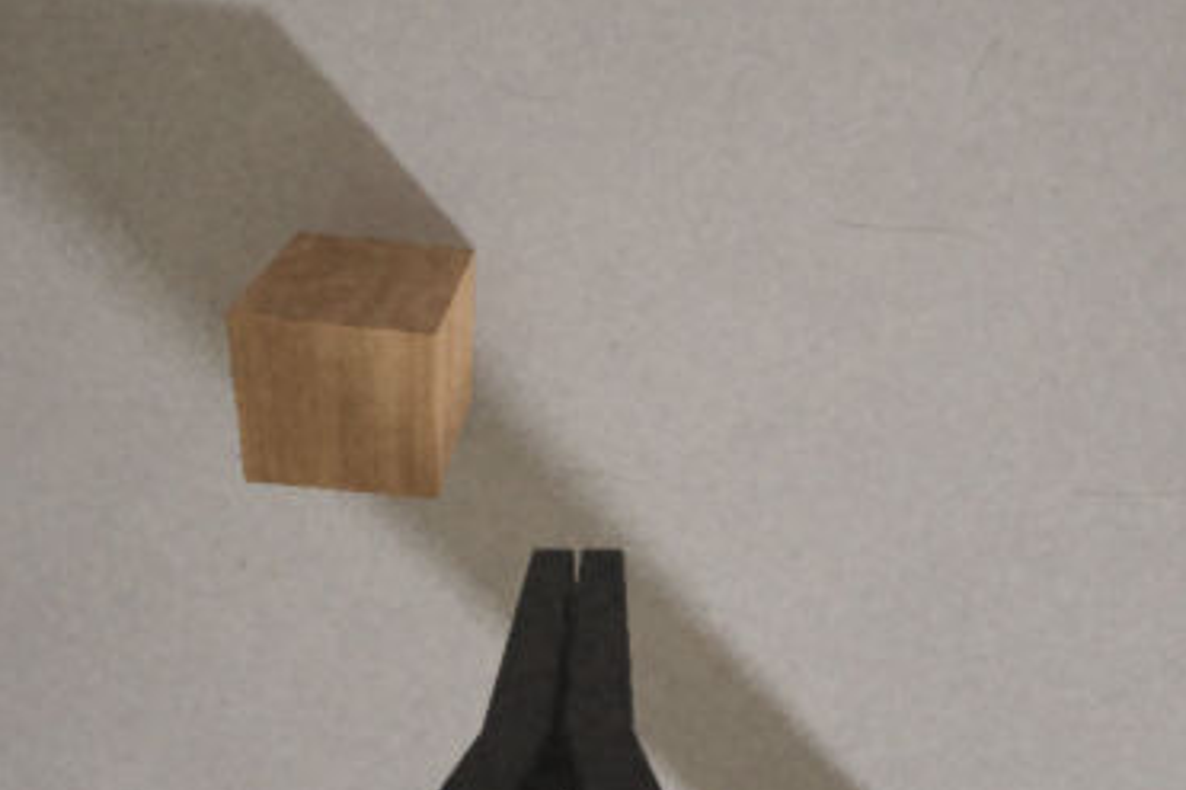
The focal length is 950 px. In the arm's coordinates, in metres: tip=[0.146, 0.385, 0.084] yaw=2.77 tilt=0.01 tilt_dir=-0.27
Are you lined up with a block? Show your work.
Block: pixel (353, 366)
Where the gripper would land: (627, 197)
Gap right in the picture ≈ -0.061 m
Gap up in the picture ≈ -0.024 m
Picture right, in the arm's axes = (cos(yaw), sin(yaw)) = (cos(2.77), sin(2.77)) = (-0.932, 0.363)
Picture up, in the arm's axes = (-sin(yaw), cos(yaw)) = (-0.363, -0.932)
Move = gap right × picture right + gap up × picture up = -0.061 × (-0.932, 0.363) + (-0.024) × (-0.363, -0.932) = (0.066, 0.000) m
Target = tip + move = (0.146, 0.385) + (0.066, 0.000) = (0.212, 0.385) m
Distance to move = √(0.066² + 0.000²) = 0.066 m
Lined up (within 0.02 m)? 0.066 ≥ 0.02, so no
